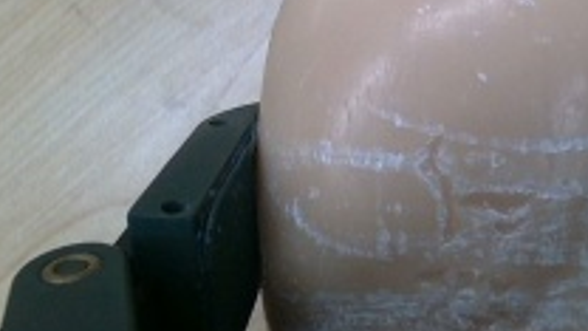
> Please report the distance between the lens and the spot at (x=496, y=219). Tell me briefly.
6.6 cm.
> How far away from the viewer does the spot at (x=306, y=199) sit? Tell me briefly.
It's 7.2 cm away.
> From this vantage point, how far off is the spot at (x=128, y=264)? Tell me briefly.
Around 7.1 cm.
